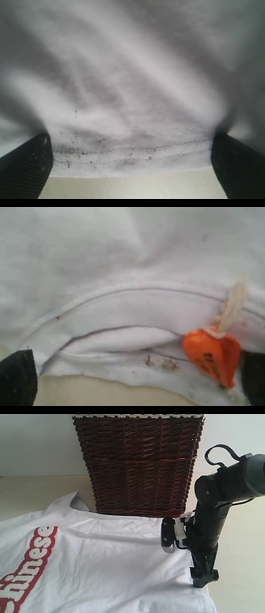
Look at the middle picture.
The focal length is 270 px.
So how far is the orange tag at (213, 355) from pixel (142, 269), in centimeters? That's roughly 4.6 cm.
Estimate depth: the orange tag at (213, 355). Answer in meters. Around 0.108 m.
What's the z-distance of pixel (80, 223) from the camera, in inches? 4.3 in.
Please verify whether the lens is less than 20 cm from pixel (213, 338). yes
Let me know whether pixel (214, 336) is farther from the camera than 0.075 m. yes
